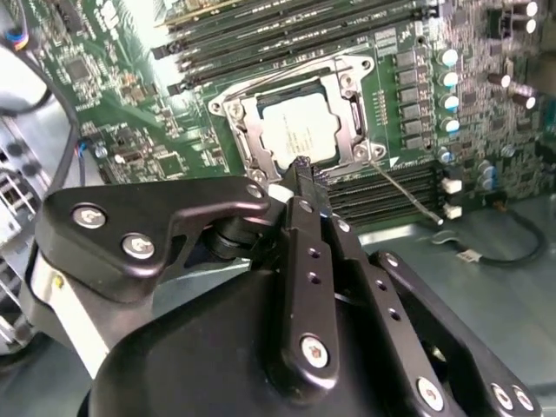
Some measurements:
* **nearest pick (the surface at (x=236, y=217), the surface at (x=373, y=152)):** surface at (x=236, y=217)
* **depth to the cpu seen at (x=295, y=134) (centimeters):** 21.6
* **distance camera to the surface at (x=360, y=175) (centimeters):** 23.7
